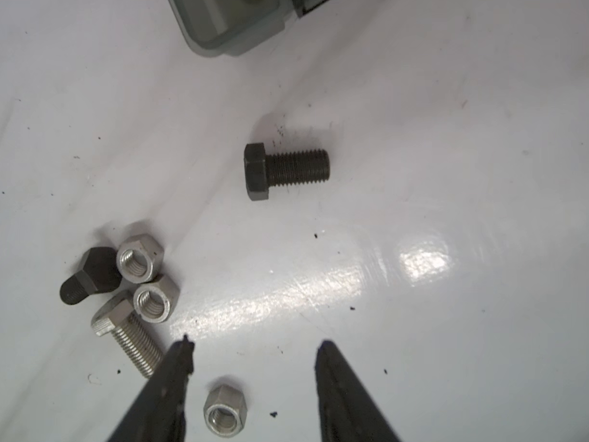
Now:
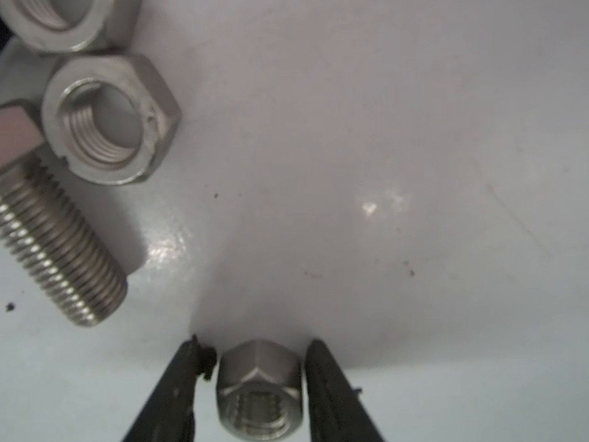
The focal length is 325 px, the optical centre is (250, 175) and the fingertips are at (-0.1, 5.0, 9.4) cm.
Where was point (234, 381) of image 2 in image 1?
[212, 404]
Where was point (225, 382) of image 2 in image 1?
[208, 404]
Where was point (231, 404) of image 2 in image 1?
[213, 417]
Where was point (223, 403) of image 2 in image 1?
[206, 415]
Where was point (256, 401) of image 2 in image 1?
[222, 416]
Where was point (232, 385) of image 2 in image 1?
[211, 406]
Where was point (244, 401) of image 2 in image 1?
[219, 417]
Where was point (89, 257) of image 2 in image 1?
[149, 349]
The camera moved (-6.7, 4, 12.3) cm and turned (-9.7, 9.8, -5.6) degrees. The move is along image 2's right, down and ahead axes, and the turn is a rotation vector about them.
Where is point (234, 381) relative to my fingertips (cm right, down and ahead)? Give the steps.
In image 1: (212, 404)
Lens distortion: small
Corrected for the turn = (212, 404) rotated by (9.7, -9.8, 5.6) degrees = (142, 330)
Disparity in x = 142 − 234 = -92 px
Pixels from centre = 142 − 250 = -108 px
Depth = (focal length × move right − pixels from centre × move ahead) ÷ disparity = (325 × (-6.7) − (-108) × 12.3) ÷ (-92) = (-2177.5 − (-1328.4)) ÷ (-92) = -849.1 ÷ (-92) = 9.2 cm
Right of the camera ≈ -0.5 cm
Down from the camera ≈ 5.5 cm
From the fingertips = (right, down, depth) − fingertips = (-0.5, 5.5, 9.2) − (-0.1, 5.0, 9.4) = (-0.4, 0.5, -0.2) cm
If I closed now, would that point be between the fingertips? yes
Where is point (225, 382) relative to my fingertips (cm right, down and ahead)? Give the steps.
In image 1: (208, 404)
Lens distortion: small
Corrected for the turn = (208, 404) rotated by (9.7, -9.8, 5.6) degrees = (138, 330)
Disparity in x = 138 − 225 = -87 px
Pixels from centre = 138 − 250 = -112 px
Depth = (focal length × move right − pixels from centre × move ahead) ÷ disparity = (325 × (-6.7) − (-112) × 12.3) ÷ (-87) = (-2177.5 − (-1377.6)) ÷ (-87) = -799.9 ÷ (-87) = 9.2 cm
Right of the camera ≈ -0.7 cm
Down from the camera ≈ 5.5 cm
From the fingertips = (right, down, depth) − fingertips = (-0.7, 5.5, 9.2) − (-0.1, 5.0, 9.4) = (-0.6, 0.5, -0.2) cm
If I closed now, would that point be between the fingertips? yes
